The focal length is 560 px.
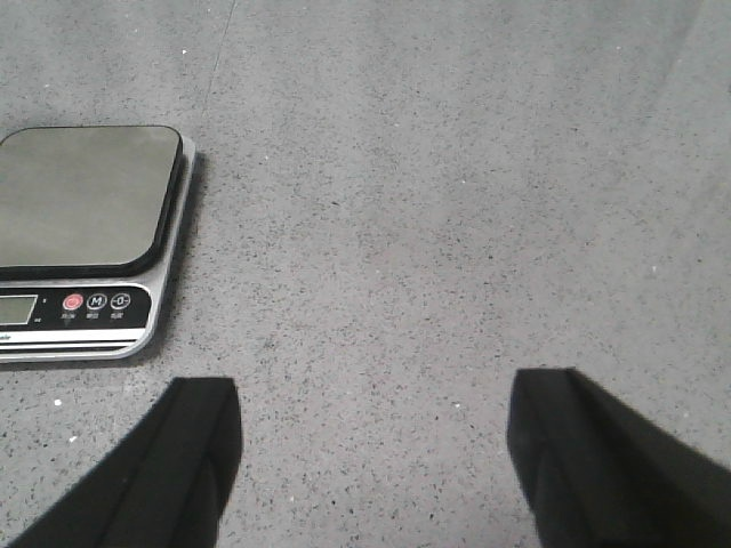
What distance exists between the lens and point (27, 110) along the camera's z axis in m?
0.521

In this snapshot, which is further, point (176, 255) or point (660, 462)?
point (176, 255)

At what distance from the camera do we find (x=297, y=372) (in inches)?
13.80

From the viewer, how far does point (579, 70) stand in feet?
1.873

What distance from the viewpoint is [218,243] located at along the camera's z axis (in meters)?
0.418

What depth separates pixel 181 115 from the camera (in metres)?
0.518

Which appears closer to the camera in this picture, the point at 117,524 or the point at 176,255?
the point at 117,524

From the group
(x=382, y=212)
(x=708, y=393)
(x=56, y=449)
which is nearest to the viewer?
(x=56, y=449)

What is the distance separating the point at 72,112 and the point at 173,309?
0.850 feet

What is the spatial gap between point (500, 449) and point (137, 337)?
223 millimetres

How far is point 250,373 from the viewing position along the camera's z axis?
1.147 ft

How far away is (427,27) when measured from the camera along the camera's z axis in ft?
2.050

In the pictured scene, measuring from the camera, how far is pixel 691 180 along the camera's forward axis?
1.528 feet

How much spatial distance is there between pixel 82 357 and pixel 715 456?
368 mm

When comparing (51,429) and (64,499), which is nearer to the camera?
(64,499)

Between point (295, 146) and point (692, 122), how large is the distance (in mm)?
361

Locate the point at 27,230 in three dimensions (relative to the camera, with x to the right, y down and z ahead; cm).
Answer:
(-22.1, -2.0, 37.6)

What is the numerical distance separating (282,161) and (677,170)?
33.2cm

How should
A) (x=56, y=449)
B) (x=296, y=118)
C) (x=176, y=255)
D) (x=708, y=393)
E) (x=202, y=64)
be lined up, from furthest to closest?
(x=202, y=64), (x=296, y=118), (x=176, y=255), (x=708, y=393), (x=56, y=449)

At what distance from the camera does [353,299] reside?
0.387 meters

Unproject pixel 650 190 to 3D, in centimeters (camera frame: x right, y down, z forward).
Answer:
(23.3, -5.7, 45.9)

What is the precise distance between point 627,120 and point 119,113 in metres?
0.464

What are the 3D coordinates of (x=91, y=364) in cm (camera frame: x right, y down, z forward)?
(-16.8, 6.5, 35.3)
